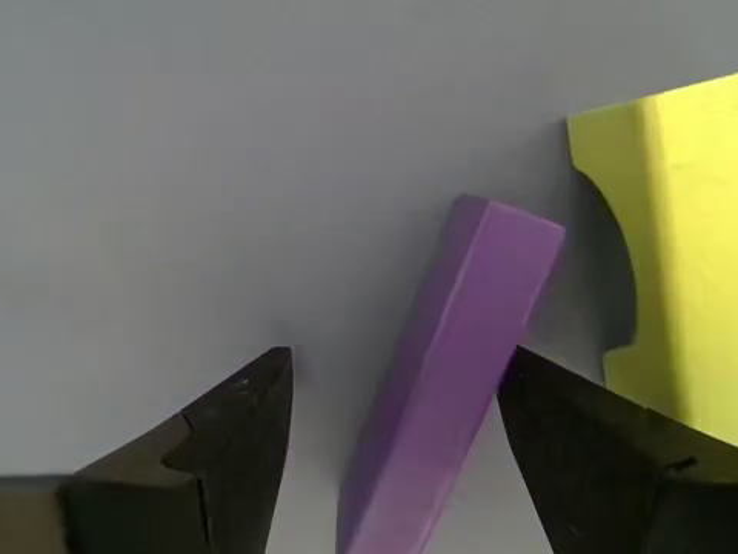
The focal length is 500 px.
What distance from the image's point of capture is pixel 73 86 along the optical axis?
0.09m

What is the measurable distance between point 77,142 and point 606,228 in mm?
103

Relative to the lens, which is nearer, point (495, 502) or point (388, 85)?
point (388, 85)

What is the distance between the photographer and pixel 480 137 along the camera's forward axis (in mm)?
94

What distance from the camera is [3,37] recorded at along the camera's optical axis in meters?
0.09

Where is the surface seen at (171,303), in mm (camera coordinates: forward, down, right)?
(99, 5, -40)

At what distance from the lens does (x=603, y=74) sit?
0.09 m

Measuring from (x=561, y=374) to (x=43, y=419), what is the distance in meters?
0.11

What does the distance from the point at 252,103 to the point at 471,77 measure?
40 mm

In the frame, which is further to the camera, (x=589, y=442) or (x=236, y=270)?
(x=236, y=270)

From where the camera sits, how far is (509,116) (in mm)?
93

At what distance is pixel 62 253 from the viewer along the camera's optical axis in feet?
0.31

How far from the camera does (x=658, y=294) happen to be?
8.0 centimetres

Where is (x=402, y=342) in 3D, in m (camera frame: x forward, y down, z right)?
(0.104, 0.014, 0.007)

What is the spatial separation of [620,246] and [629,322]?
17 mm

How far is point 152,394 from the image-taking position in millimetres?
104

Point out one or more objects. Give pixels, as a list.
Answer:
- yellow-green notched block [714, 262]
- long purple bar [445, 370]

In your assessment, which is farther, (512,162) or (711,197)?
(512,162)
